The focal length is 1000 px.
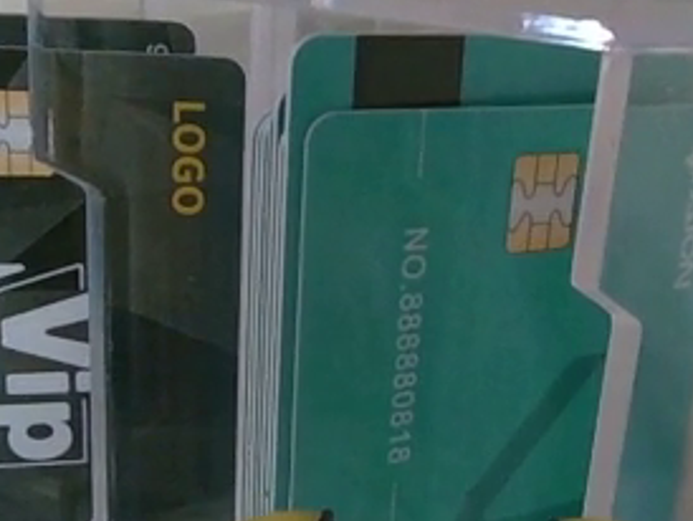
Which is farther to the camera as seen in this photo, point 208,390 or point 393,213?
point 208,390

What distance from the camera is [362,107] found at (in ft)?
0.308

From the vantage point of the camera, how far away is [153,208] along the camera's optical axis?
131mm

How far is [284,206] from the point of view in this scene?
94 millimetres

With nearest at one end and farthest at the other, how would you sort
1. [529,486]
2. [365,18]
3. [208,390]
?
1. [365,18]
2. [529,486]
3. [208,390]

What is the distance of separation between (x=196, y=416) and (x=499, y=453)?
0.046m

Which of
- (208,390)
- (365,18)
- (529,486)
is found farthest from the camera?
(208,390)

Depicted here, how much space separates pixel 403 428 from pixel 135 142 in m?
0.051

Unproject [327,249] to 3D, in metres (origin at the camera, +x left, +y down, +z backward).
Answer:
(0.002, -0.001, -0.097)

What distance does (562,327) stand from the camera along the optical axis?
0.374ft

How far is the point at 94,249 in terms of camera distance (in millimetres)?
132

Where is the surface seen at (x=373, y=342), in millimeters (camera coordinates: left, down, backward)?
(-3, 8, -102)

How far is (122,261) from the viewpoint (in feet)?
0.436

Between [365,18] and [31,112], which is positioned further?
[31,112]

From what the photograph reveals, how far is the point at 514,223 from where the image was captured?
0.345ft

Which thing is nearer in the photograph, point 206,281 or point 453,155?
point 453,155

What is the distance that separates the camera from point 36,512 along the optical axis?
0.145 metres

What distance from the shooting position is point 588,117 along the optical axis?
0.105 m

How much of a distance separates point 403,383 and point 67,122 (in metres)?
0.055

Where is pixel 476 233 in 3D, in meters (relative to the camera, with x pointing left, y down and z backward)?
(-0.014, -0.003, -0.104)

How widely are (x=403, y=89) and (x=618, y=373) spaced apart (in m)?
0.035

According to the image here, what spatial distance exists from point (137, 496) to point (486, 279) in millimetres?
66
